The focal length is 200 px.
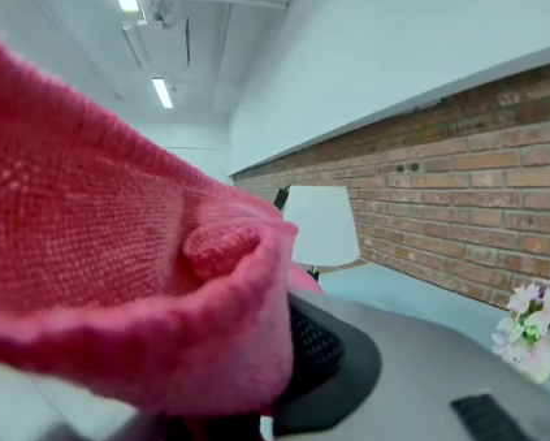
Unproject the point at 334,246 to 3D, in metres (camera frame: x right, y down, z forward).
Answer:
(0.133, 0.059, 0.439)

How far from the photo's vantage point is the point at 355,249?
462mm

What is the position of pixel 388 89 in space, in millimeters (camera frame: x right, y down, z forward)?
(461, -487, 614)

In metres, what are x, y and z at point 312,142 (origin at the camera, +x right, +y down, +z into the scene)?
(0.262, -0.512, 1.237)

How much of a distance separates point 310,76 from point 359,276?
3.934ft

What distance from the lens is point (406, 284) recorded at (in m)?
0.704

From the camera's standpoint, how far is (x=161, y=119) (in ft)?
11.875

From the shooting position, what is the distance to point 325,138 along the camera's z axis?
1.139 meters

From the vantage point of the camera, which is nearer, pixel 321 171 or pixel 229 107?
pixel 321 171

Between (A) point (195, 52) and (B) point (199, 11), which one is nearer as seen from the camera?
(B) point (199, 11)

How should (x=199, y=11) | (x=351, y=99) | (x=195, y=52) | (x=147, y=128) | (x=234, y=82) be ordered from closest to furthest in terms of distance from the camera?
(x=351, y=99)
(x=199, y=11)
(x=195, y=52)
(x=234, y=82)
(x=147, y=128)

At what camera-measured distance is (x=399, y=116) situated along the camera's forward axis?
0.727m

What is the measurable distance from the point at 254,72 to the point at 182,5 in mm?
1227

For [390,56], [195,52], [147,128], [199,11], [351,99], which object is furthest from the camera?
[147,128]

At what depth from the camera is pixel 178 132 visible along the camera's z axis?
379.1cm

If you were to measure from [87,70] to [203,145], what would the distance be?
2825 mm

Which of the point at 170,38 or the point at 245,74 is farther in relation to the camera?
the point at 245,74

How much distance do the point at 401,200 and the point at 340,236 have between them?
0.548 meters

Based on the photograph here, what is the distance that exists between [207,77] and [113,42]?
1.644m

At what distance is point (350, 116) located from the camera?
83.2cm

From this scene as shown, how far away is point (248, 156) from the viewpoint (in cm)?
252.4

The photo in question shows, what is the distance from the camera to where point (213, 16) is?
4.680ft

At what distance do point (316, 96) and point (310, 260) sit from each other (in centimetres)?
104.6
